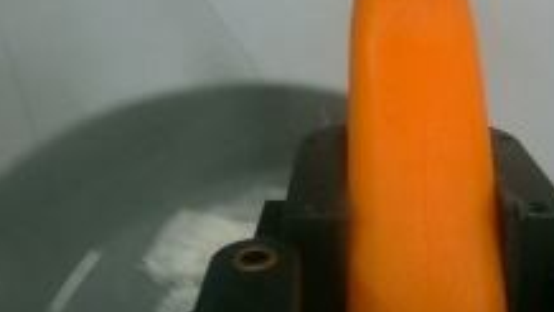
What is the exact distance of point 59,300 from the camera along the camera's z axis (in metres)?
0.20

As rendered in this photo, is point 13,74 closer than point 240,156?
No

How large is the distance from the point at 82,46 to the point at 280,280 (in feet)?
0.77

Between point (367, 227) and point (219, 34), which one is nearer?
point (367, 227)

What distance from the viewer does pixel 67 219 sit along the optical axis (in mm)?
205

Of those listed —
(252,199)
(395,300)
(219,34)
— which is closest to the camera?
(395,300)

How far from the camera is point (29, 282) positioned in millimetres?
200

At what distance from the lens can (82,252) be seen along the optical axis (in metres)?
0.20

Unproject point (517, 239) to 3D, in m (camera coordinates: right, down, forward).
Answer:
(0.033, 0.012, 0.072)

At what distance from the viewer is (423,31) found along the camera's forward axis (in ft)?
0.30

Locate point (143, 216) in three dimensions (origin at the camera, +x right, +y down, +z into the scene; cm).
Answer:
(-4.7, 2.2, 20.9)

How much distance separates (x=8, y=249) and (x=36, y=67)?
0.11 meters

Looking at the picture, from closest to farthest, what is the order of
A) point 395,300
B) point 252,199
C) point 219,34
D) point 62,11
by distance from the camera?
point 395,300
point 252,199
point 219,34
point 62,11

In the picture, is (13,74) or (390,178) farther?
(13,74)

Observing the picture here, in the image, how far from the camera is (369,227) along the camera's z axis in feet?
0.26

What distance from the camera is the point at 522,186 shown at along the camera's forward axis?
0.08 metres

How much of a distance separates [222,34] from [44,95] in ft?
0.27

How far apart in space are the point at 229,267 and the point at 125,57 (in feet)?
0.69

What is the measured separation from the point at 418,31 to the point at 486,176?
0.092 feet

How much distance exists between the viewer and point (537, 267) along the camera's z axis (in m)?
0.07

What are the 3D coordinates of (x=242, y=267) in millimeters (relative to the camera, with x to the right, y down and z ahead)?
(-4, 14, 71)

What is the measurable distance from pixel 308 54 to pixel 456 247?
0.17m

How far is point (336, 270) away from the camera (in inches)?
3.06
